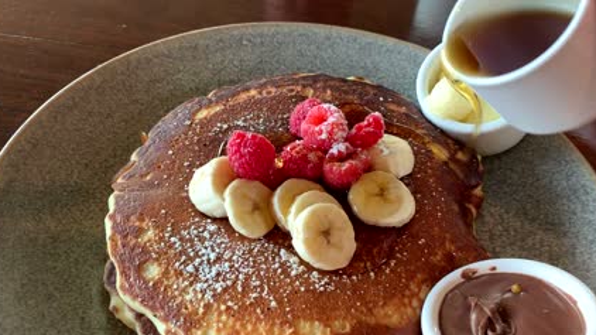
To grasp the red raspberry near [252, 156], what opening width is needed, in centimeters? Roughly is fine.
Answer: About 2 centimetres.
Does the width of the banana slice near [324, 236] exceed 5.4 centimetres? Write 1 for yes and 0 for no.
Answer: 0
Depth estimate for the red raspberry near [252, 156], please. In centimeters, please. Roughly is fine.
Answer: About 48 centimetres.
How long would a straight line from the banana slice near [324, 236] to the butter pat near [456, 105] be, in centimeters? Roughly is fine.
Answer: About 12 centimetres.
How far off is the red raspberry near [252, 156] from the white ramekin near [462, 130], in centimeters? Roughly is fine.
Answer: About 12 centimetres.
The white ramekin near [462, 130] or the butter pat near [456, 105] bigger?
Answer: The white ramekin.
